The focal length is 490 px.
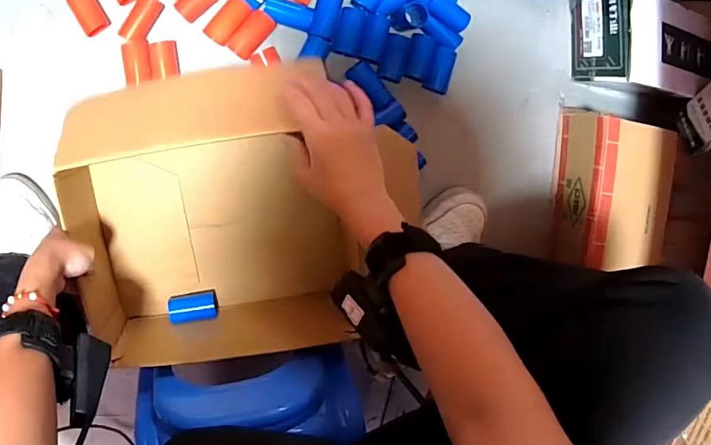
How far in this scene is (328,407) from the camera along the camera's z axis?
467 millimetres

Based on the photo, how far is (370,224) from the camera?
404 mm

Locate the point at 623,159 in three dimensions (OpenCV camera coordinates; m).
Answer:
(0.341, -0.079, 0.550)

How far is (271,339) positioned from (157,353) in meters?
0.122

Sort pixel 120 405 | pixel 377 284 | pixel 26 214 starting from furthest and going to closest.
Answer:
1. pixel 120 405
2. pixel 26 214
3. pixel 377 284

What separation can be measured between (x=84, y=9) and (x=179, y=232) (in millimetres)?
268

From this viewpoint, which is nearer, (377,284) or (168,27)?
(377,284)

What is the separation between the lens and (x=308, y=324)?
514mm

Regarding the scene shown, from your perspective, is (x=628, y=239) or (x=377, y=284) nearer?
(x=377, y=284)

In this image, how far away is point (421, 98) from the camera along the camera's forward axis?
0.554m

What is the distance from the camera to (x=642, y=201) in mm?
559

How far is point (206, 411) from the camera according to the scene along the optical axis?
437 mm

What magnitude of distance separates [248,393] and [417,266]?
0.231m

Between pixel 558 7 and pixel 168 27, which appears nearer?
pixel 168 27

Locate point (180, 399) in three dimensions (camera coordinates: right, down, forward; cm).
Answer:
(-17.0, 17.7, 44.3)

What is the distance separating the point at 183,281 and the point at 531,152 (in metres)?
0.476

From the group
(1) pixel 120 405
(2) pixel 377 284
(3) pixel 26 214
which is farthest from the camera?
(1) pixel 120 405

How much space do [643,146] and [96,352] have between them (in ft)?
2.083

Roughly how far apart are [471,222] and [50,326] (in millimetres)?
467

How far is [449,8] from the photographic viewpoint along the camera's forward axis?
0.524 meters

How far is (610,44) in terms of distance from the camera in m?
0.536

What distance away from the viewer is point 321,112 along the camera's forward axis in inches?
15.84

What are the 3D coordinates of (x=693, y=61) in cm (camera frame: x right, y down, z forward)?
(48.3, -22.0, 53.8)
